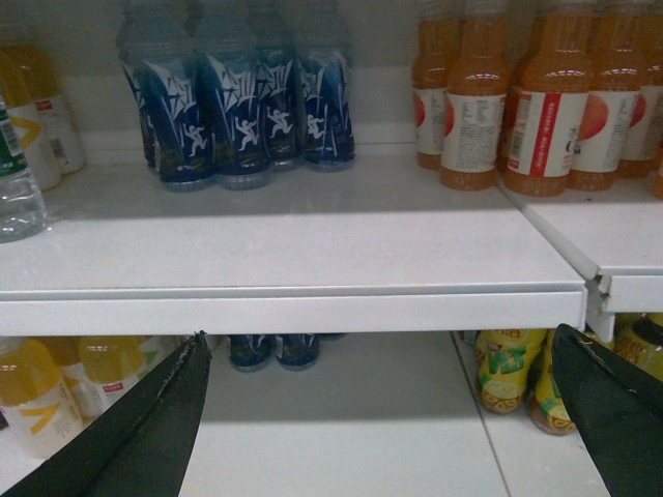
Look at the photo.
1. Work out how far the white shelf at pixel column 312, row 312 is from the camera's viewpoint. No need to be exact. Don't use digits.
twelve inches
2. What's the depth to point column 164, row 152? No need to be exact. Don't use digits.
nineteen inches
3. Say the depth of point column 9, row 351. No need to be exact. Don't use digits.
eighteen inches
4. How far does the camera sit from point column 506, row 119? No need to be exact. Don't use digits.
eighteen inches
5. Estimate how far from the lens point column 350, row 354 is. No need to be exact. Don't use digits.
twenty-seven inches
